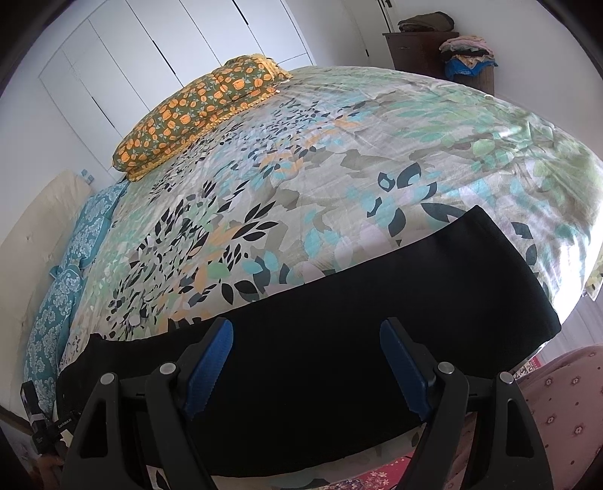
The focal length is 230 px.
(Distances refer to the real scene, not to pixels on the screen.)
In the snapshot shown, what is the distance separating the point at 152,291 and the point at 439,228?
0.46 metres

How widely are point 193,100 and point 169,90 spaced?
51.70 inches

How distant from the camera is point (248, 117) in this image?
0.74m

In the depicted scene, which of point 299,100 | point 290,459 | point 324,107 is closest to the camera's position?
point 290,459

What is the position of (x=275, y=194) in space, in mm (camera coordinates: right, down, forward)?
(-47, -103, 356)

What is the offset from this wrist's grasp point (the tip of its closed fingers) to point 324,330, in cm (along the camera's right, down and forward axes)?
(1.4, 2.1, 5.4)

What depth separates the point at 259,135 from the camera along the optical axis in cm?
55.8

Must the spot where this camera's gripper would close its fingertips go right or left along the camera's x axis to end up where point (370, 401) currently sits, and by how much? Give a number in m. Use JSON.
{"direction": "right", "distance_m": 0.046}

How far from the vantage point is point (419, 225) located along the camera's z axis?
216mm

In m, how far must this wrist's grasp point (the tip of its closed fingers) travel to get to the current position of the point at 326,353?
0.06

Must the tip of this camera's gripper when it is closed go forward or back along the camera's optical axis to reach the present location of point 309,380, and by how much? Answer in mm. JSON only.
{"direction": "forward", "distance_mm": 33}

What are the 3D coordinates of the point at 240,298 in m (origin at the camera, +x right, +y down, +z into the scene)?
(-0.074, 0.045, 0.257)

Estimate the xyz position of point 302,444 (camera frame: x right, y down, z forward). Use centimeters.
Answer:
(-0.2, 13.9, 13.4)

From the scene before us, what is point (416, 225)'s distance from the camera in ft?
0.71

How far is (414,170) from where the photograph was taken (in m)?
0.26

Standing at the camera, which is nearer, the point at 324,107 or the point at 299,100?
the point at 324,107

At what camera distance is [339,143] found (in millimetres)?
374

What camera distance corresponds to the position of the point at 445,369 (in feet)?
0.22

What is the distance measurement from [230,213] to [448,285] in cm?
34.5

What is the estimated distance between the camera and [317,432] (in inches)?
5.40

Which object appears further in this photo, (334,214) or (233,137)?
(233,137)

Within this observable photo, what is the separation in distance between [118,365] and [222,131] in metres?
0.85

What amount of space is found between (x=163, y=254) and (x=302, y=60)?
228.4 centimetres

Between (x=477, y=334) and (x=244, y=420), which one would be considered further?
(x=244, y=420)

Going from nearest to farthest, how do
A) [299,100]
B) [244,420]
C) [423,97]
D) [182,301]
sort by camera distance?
[244,420] < [182,301] < [423,97] < [299,100]

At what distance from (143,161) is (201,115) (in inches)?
15.46

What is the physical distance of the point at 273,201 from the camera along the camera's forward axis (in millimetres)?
346
